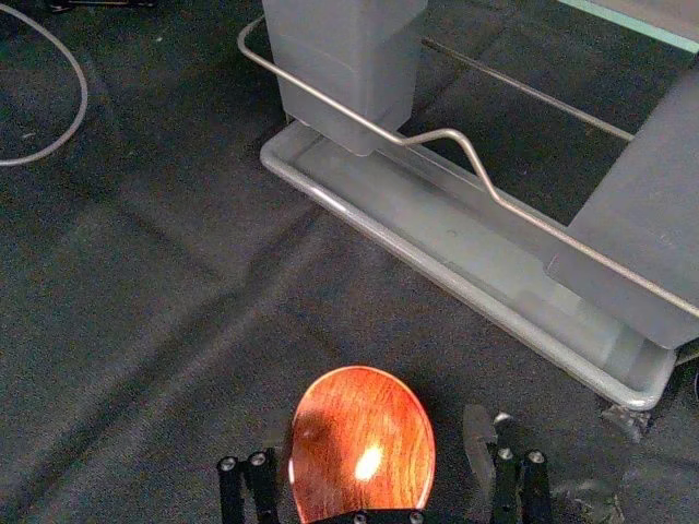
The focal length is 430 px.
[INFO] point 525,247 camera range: 227 mm.
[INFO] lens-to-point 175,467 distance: 185 mm.
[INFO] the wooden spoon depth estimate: 171 mm.
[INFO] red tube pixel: Not found.
